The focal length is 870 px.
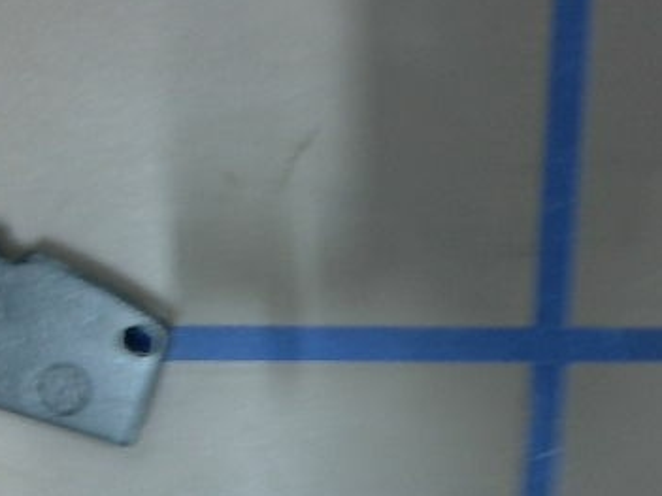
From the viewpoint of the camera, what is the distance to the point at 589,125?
225 millimetres

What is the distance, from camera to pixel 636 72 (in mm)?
223

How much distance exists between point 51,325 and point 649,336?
0.519 feet

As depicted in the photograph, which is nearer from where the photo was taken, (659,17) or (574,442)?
(659,17)

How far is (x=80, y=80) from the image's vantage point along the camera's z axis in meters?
0.222

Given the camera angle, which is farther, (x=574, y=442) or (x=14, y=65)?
(x=574, y=442)

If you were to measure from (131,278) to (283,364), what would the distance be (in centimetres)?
4.6

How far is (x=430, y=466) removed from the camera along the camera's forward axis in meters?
0.243

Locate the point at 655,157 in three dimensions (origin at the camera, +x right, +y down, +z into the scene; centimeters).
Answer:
(8.5, -2.4, 22.7)

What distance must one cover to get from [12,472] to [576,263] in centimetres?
16.3

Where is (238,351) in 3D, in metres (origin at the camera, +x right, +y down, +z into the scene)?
(-0.025, 0.028, 0.236)

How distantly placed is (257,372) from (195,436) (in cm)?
2.5

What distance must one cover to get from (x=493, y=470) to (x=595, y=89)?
0.108 m

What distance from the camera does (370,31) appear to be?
220 mm

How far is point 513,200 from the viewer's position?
22.9 cm

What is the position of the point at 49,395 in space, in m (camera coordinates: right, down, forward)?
(-0.072, 0.038, 0.226)

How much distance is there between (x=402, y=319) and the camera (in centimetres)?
23.4

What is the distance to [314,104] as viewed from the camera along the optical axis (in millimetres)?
224

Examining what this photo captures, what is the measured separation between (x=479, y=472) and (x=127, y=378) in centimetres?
10.0

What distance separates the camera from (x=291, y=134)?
0.738ft
